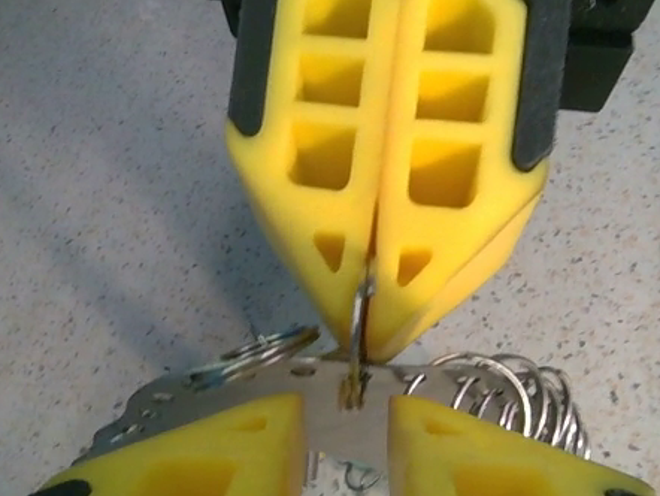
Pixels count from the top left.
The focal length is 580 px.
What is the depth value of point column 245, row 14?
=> 9.0 cm.
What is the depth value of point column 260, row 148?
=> 8.9 cm.
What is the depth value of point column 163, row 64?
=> 44.3 cm.
